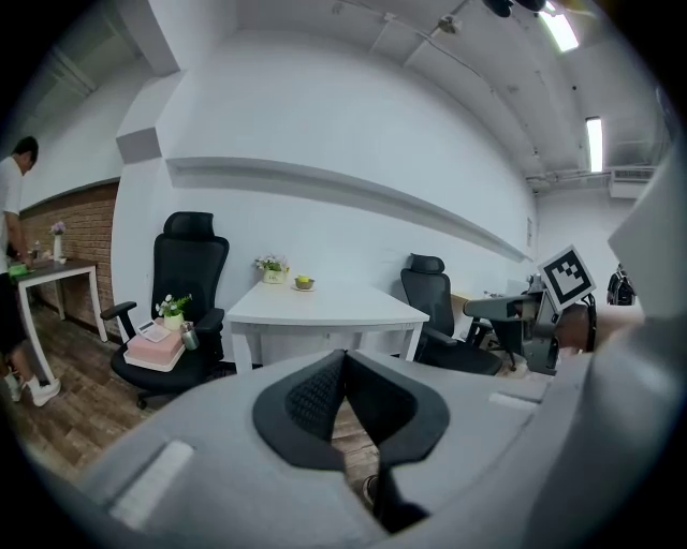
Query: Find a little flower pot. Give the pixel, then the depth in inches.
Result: (x=271, y=268), 35 inches
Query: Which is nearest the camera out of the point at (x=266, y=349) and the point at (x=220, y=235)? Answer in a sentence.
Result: I'd say the point at (x=220, y=235).
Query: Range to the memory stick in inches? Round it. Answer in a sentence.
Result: I don't see any memory stick in this image.
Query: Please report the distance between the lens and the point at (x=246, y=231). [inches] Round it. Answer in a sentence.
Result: The point at (x=246, y=231) sits about 36 inches away.
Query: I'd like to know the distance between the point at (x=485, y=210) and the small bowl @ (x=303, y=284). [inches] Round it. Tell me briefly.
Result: Around 81 inches, point to point.
